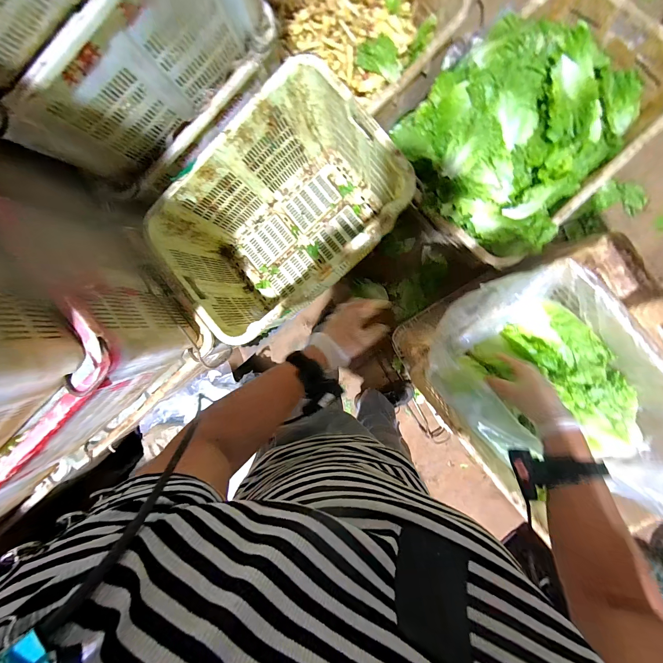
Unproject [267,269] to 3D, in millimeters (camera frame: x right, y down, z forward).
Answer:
(-251, -244, 1149)

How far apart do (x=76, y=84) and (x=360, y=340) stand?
76.6 cm

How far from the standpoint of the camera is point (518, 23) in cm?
76.7

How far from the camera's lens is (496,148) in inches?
28.88

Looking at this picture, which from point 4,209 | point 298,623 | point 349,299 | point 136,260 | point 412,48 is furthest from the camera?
point 349,299

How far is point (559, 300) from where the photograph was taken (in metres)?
0.595

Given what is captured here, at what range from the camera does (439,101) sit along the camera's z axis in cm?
75.6

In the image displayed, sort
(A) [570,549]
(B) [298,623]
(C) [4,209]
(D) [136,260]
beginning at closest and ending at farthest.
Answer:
(B) [298,623] < (A) [570,549] < (C) [4,209] < (D) [136,260]

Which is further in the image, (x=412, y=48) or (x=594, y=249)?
(x=412, y=48)

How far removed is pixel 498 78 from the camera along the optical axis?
2.211 ft

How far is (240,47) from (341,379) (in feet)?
3.590

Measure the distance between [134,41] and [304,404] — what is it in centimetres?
79.8

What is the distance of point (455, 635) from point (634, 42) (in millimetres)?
1288

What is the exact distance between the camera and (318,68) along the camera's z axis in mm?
722

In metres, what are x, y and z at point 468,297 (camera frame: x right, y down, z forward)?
(0.278, -0.069, 0.595)

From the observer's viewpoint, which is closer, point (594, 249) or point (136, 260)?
point (594, 249)

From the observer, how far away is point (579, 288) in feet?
1.707

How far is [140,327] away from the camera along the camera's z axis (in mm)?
653

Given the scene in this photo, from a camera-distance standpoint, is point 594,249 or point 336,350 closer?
point 336,350

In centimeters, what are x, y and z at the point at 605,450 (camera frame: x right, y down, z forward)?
(53.7, 23.4, 57.4)

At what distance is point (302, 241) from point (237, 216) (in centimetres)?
25.7

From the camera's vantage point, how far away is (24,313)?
46.2cm

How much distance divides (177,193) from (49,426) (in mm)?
642
